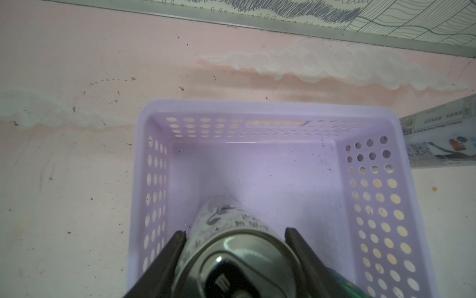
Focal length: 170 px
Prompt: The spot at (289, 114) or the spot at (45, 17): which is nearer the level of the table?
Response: Of the spot at (289, 114) and the spot at (45, 17), the spot at (45, 17) is lower.

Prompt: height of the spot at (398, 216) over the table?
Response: The spot at (398, 216) is 6.9 cm above the table.

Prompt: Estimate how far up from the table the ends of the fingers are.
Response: The tool tip's height over the table is 11.6 cm.

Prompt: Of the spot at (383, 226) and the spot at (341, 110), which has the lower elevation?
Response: The one that's lower is the spot at (383, 226).

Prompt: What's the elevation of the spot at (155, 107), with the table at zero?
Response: The spot at (155, 107) is 8.3 cm above the table.

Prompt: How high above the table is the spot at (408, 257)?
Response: Measured up from the table, the spot at (408, 257) is at 6.9 cm.

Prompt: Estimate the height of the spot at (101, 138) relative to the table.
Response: Relative to the table, the height of the spot at (101, 138) is 0.0 cm.

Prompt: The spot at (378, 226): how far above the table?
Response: The spot at (378, 226) is 4.5 cm above the table.

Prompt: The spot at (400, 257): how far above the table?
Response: Measured up from the table, the spot at (400, 257) is at 6.2 cm.

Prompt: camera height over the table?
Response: The camera is 21.8 cm above the table.

